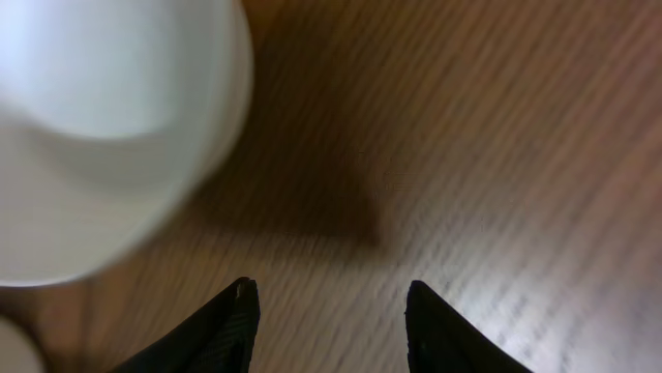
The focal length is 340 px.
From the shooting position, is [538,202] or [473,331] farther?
[538,202]

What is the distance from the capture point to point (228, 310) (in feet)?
0.25

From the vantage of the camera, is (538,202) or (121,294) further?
(121,294)

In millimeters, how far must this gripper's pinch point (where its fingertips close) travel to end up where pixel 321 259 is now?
26

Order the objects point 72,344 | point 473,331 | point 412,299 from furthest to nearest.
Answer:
point 72,344, point 412,299, point 473,331

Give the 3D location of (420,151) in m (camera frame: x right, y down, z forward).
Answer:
(0.030, -0.011, 0.109)

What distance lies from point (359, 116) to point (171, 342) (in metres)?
0.08

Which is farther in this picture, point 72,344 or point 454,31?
point 72,344

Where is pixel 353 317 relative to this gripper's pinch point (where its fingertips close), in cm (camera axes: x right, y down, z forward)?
(0.9, 1.3, 2.6)

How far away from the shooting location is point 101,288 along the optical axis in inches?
5.22

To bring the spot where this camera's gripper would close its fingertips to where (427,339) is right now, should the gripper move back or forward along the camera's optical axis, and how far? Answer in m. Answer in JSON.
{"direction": "back", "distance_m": 0.019}

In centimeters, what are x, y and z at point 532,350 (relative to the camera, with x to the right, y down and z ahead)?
(7.0, 5.7, 11.4)

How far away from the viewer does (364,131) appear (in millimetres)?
110

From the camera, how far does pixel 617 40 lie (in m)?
0.10

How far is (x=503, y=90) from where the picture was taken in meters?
0.10

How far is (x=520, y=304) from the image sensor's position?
11.2 centimetres

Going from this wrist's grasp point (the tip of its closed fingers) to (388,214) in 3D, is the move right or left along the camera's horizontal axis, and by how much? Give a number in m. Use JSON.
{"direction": "right", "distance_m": 0.021}

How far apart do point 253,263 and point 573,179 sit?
0.11 metres

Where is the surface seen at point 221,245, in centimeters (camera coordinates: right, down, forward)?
(-3.9, 2.2, 12.3)

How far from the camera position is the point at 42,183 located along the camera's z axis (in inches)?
5.06

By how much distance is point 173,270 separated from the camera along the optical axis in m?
0.13

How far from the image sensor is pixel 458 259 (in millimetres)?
113

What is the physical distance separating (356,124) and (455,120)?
31mm

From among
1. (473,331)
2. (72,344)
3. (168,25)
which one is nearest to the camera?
(473,331)

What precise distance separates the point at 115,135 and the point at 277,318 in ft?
0.29

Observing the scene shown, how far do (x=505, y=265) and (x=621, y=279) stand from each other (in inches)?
1.41

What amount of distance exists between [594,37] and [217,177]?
12.6 centimetres
